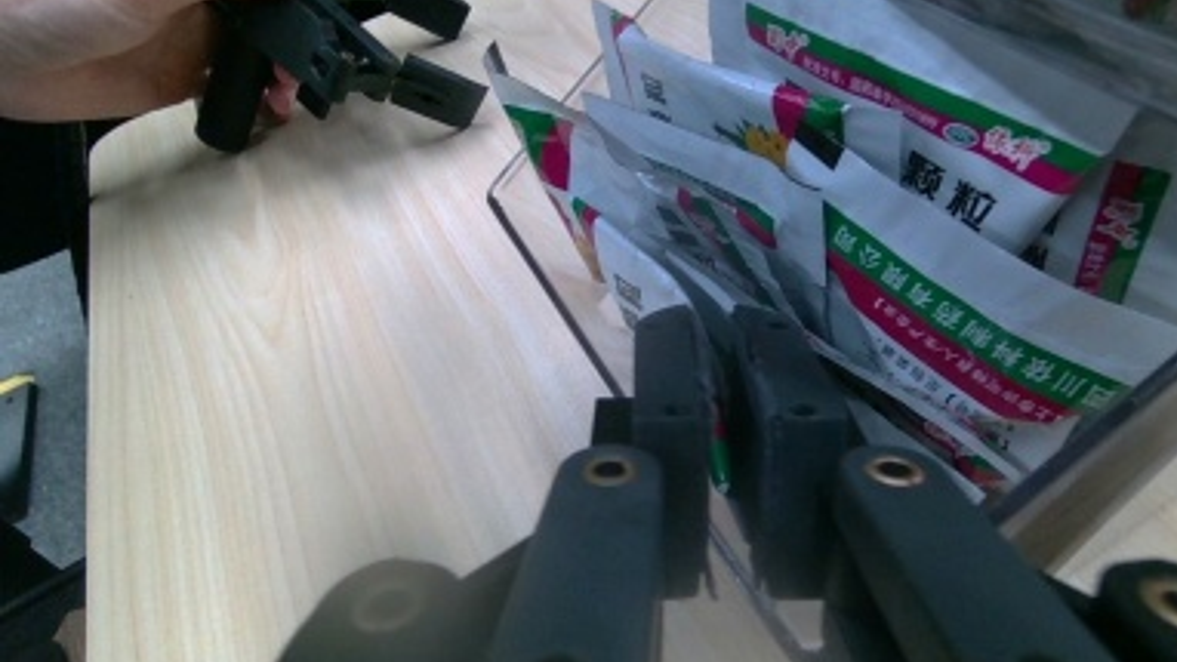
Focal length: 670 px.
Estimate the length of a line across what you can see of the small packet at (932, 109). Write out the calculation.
Physical size: about 6.5 cm
Endpoints: (713, 0), (1077, 181)
Size in the image = sqrt((1077 - 713)^2 + (181 - 0)^2) = 407 px
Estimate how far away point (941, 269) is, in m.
0.099
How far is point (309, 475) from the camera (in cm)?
21.5
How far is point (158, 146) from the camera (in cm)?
36.5
